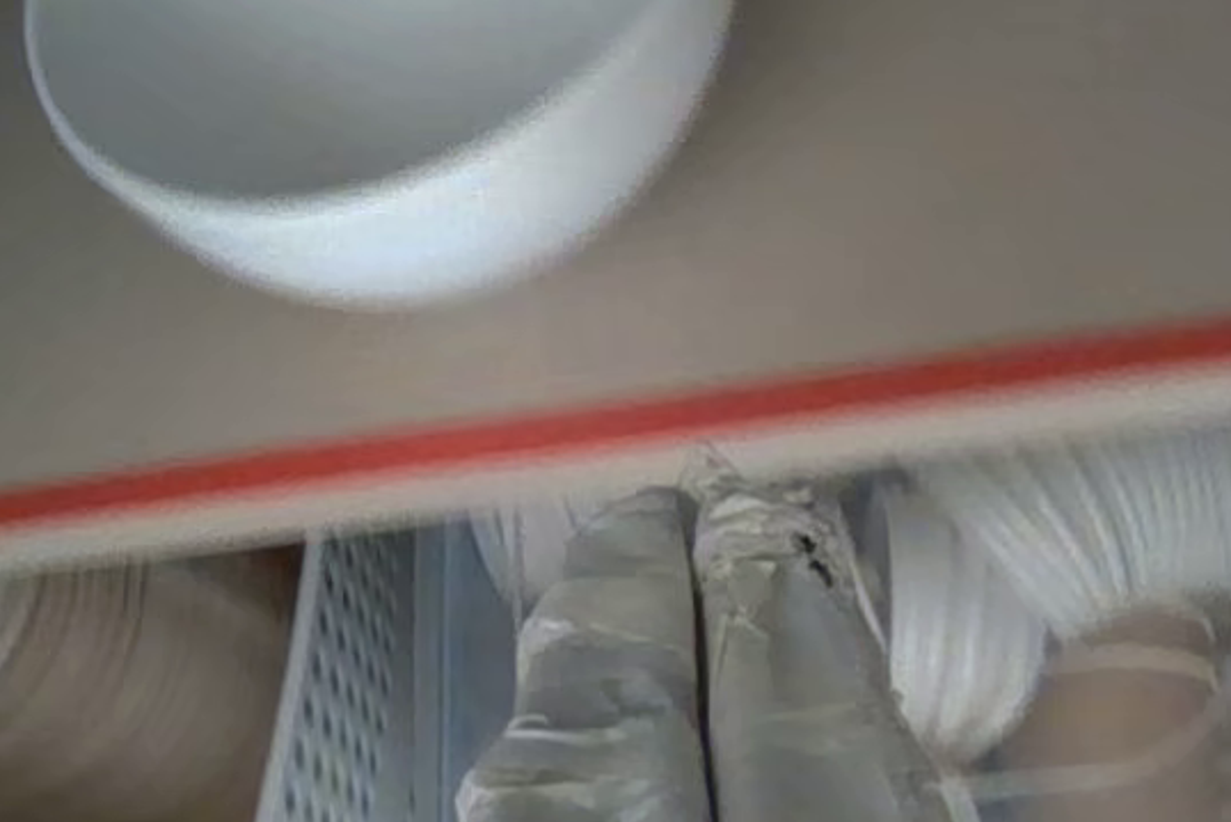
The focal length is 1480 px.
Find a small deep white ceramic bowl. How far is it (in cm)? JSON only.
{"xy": [394, 30], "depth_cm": 28.1}
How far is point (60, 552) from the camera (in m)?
0.287
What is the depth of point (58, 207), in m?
0.309
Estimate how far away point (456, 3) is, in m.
0.282
